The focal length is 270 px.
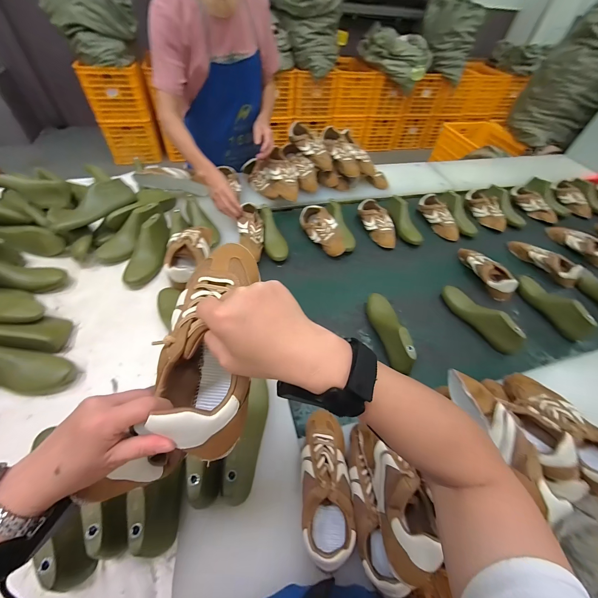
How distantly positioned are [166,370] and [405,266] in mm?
901

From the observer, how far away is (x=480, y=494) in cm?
22.3

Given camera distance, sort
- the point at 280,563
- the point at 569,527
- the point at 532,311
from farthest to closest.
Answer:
1. the point at 532,311
2. the point at 569,527
3. the point at 280,563

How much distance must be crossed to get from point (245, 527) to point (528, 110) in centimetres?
259.8

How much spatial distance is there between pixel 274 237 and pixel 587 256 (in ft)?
4.097

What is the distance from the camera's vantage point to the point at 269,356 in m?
0.211

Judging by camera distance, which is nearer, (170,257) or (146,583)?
(146,583)

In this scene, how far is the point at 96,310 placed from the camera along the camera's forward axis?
0.716 metres

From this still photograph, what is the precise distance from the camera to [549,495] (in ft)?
1.241

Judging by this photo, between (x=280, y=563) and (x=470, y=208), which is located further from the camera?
(x=470, y=208)

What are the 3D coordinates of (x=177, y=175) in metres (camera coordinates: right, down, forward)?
(-0.433, -0.442, 0.983)

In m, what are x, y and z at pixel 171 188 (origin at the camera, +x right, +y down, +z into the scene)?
(-0.488, -0.423, 1.051)

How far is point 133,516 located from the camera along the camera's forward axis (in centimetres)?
40.6

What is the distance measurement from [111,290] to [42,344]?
7.61 inches

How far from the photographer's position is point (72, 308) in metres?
0.710

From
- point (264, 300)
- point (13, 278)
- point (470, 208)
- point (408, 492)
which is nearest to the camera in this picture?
point (264, 300)

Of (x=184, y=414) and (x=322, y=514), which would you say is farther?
(x=322, y=514)

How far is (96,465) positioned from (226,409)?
112 millimetres

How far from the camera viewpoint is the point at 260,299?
218 millimetres

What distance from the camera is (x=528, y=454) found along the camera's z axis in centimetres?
40.4

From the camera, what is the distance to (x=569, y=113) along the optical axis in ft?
5.267

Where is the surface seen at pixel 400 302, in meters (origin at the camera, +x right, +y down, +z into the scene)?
(0.320, 0.011, 0.867)
